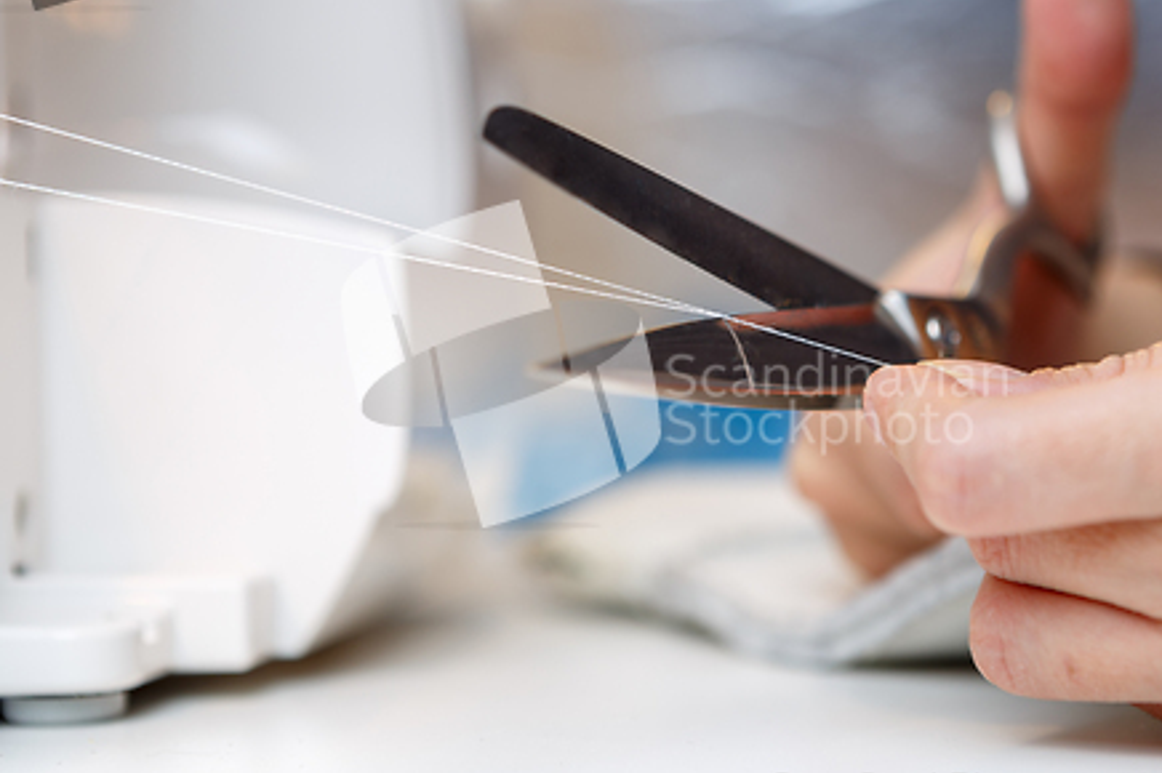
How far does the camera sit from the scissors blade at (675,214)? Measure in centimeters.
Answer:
The camera is 30.0 centimeters from the scissors blade at (675,214).
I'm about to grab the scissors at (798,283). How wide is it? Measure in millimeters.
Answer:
I'd estimate 93 millimeters.
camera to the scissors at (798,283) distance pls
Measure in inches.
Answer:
Somewhere near 12.4 inches.
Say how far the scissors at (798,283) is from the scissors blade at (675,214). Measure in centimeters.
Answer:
That's roughly 3.7 centimeters.
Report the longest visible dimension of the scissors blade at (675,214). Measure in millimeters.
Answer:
It's about 103 millimeters long.
